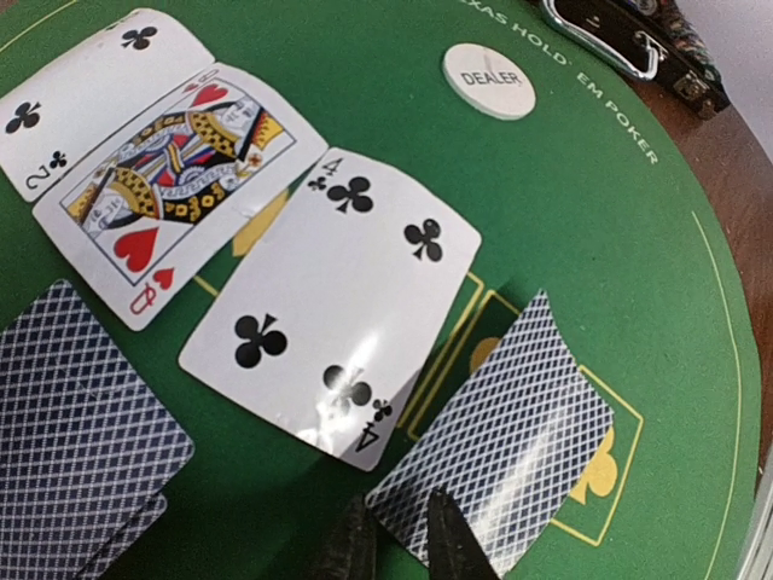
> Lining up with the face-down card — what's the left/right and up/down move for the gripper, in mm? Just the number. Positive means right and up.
+34, +3
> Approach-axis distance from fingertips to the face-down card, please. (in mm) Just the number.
27
